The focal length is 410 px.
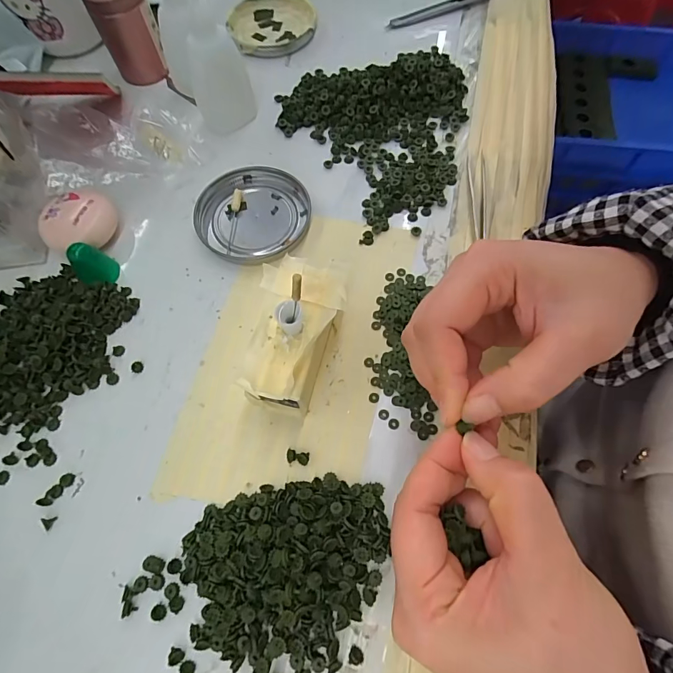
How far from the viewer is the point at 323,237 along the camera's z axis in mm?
282

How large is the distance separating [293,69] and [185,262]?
21.4 centimetres

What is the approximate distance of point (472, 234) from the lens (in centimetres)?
27.6

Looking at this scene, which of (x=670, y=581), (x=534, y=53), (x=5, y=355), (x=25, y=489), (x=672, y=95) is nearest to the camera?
(x=670, y=581)

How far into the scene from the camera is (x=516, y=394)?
16.0 centimetres

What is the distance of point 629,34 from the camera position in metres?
0.892

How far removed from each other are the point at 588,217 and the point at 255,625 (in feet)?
0.827

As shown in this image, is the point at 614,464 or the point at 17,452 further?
the point at 614,464

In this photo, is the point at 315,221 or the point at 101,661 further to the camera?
the point at 315,221

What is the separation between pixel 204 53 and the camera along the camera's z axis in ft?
0.898

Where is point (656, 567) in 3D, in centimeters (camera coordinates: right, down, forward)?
(14.6, 10.5, 18.6)

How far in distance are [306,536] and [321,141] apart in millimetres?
276

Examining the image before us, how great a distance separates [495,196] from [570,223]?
91mm

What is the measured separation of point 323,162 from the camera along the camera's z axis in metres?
0.308

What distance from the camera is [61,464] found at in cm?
22.7

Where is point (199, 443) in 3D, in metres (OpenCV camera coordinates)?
(-0.077, 0.060, 0.230)

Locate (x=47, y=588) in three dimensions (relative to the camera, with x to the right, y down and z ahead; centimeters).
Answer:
(-14.6, 12.7, 20.6)

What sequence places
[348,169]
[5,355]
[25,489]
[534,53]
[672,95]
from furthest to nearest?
[672,95] → [534,53] → [348,169] → [5,355] → [25,489]

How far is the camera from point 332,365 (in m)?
0.245

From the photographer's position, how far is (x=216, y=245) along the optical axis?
10.99 inches

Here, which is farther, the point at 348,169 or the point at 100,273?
the point at 348,169

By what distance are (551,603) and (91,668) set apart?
20.5cm

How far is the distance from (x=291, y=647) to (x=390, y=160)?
0.307 meters
